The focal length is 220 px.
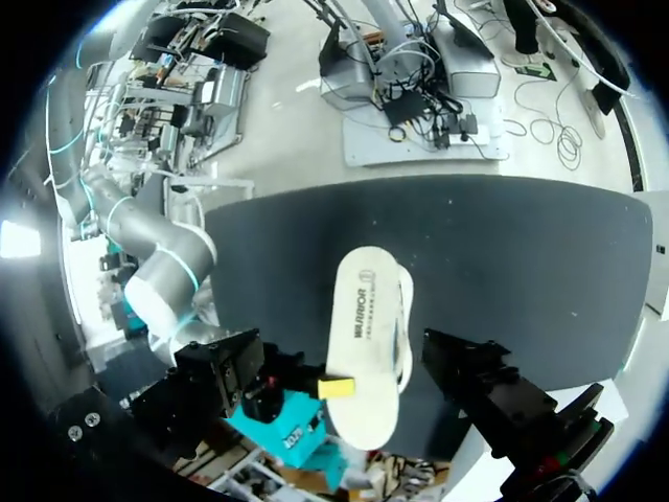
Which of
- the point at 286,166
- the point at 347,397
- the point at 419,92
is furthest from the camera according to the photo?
the point at 286,166

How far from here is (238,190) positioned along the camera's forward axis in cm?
151.5

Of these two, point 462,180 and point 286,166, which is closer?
point 462,180

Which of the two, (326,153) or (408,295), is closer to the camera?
(408,295)

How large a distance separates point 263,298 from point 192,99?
1694mm

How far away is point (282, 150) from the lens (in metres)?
1.303

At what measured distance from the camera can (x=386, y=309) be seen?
21.3 cm

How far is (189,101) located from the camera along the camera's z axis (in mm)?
1193

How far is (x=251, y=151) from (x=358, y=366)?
5.526ft

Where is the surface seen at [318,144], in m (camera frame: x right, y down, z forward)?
(-0.133, -0.660, 1.177)

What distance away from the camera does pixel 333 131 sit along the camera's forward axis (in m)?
1.117

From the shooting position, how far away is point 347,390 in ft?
0.686

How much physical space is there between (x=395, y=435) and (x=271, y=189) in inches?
58.02

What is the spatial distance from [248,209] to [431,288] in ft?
1.415

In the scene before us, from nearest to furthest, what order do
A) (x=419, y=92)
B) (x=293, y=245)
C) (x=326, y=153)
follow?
(x=293, y=245) → (x=419, y=92) → (x=326, y=153)

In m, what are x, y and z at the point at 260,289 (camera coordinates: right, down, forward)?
(-0.195, 0.078, 0.510)

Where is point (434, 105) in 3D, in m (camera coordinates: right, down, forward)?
(0.426, -0.693, 0.766)

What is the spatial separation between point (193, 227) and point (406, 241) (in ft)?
1.129

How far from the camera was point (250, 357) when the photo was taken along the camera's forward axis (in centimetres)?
8.4

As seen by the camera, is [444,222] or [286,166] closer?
[444,222]

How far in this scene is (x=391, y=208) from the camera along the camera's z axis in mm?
335

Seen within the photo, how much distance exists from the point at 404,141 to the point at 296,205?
73.6cm

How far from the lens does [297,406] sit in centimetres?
40.7
